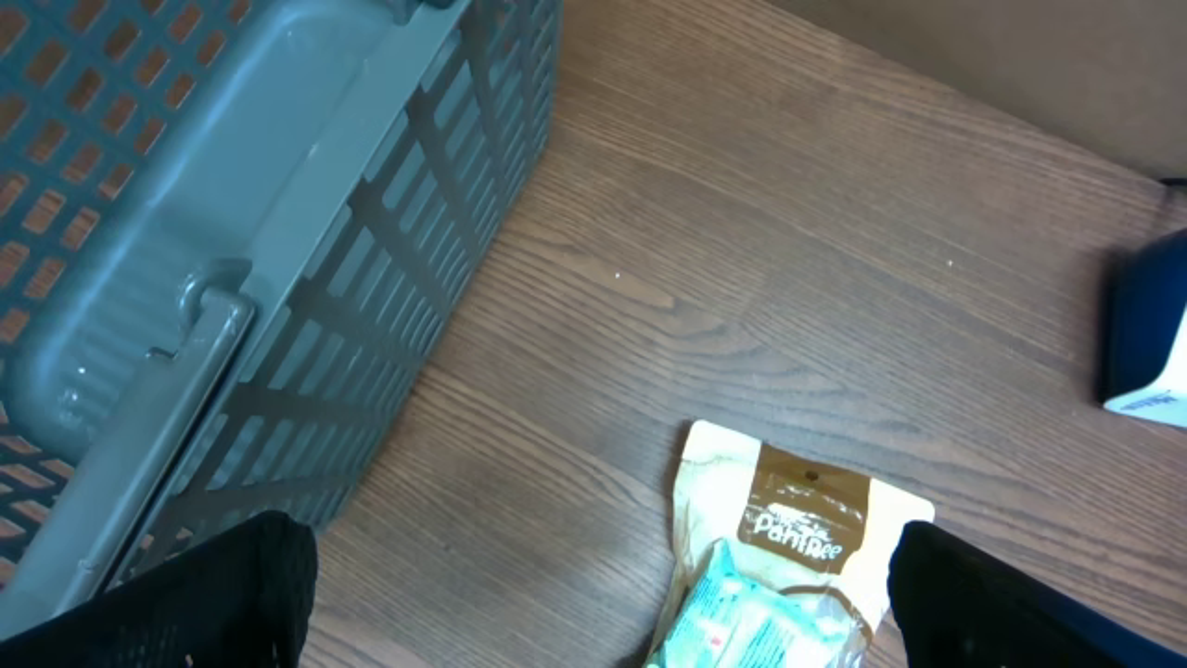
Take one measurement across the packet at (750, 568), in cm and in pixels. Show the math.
Real span: about 12.7 cm
Opposite edges: (674, 543), (883, 614)
Span in pixels = sqrt((883 - 674)^2 + (614 - 543)^2) = 221 px
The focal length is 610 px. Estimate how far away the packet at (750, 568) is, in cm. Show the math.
Depth = focal length * real span / span in pixels = 610 * 12.7 / 221 = 35.1 cm
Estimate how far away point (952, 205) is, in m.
0.44
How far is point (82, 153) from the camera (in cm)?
36.3
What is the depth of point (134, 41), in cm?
36.3
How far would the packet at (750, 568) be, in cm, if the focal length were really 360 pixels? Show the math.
Depth = focal length * real span / span in pixels = 360 * 12.7 / 221 = 20.7 cm
